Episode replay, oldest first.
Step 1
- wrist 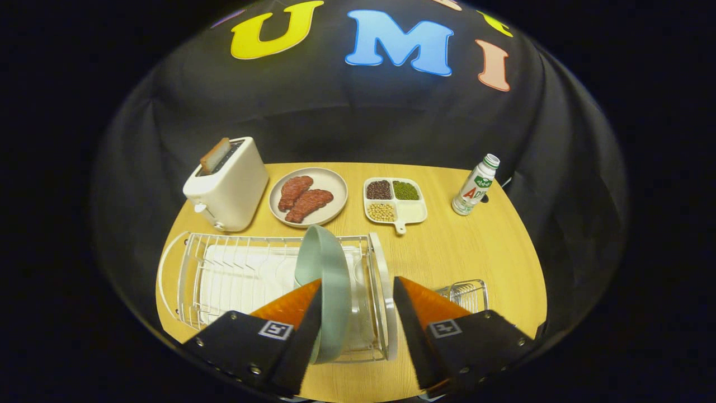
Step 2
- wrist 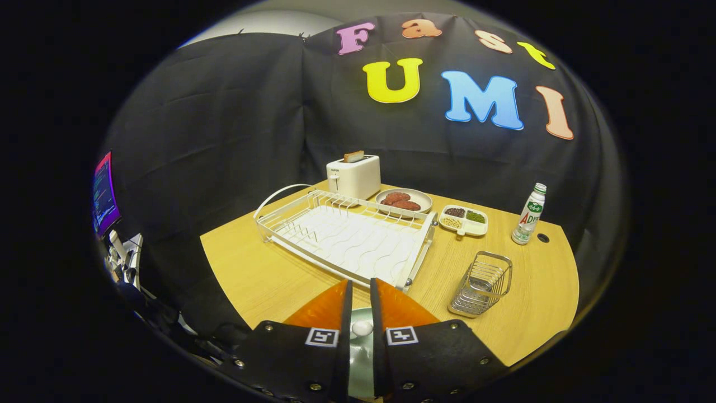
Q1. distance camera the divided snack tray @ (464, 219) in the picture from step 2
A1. 491 millimeters.

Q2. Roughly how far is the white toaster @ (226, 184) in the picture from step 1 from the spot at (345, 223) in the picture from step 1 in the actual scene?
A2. 273 millimeters.

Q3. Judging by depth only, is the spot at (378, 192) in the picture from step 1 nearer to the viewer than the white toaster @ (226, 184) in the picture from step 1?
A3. No.

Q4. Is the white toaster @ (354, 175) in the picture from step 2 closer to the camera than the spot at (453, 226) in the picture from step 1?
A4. No.

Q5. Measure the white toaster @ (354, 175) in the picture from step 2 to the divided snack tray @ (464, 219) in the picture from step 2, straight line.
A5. 374 millimeters.

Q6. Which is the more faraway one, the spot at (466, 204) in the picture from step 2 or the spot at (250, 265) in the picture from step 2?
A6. The spot at (466, 204) in the picture from step 2.

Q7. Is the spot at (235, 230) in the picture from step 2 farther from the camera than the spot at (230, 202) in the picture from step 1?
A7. Yes.

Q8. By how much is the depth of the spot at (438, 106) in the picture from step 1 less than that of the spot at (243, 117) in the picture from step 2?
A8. 136 millimeters.

